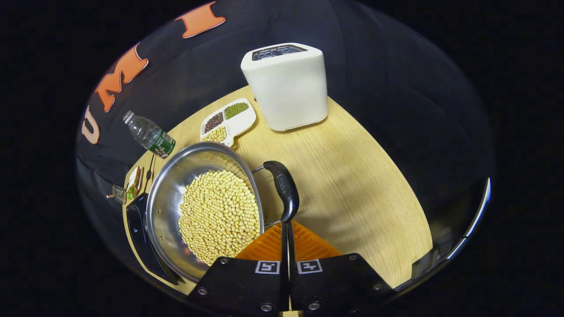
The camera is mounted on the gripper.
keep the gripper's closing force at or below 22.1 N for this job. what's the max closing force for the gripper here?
22.1 N
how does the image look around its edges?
it's a wide fisheye-style view that curves and fades to black around the edges.
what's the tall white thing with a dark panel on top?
it looks like a white countertop appliance with a dark control panel on its top.
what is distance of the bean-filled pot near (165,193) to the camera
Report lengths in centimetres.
approximately 21.8cm
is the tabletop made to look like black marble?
no, it's a light wood look
